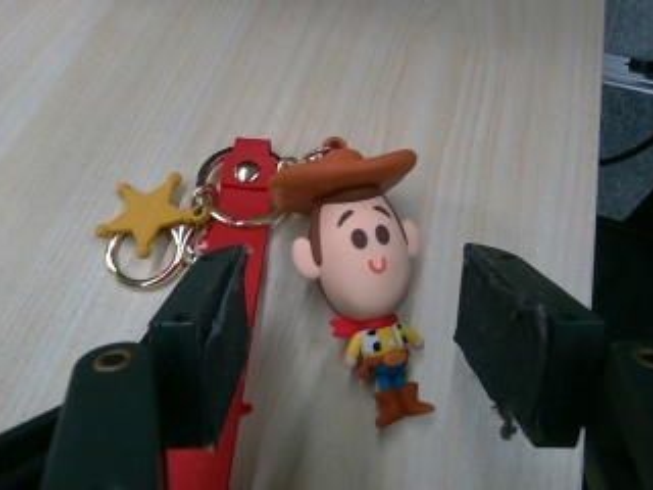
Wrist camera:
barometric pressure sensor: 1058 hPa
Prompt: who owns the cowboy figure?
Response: Can't tell from the photo

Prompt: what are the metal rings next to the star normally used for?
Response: Holding keys

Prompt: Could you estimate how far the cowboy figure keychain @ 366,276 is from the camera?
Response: Estimated at 11 centimeters.

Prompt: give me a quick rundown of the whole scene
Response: A keychain with a cartoon cowboy figure, a yellow star charm and a red strap lies on a light wood-grain surface. The dark gripper fingers are open on either side of the figure. Past the right edge of the surface there's grey carpet and a black cable.

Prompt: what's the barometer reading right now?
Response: The barometer reads 1058 hPa.

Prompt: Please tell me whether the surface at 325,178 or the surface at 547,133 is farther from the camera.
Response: The surface at 547,133 sits farther back.

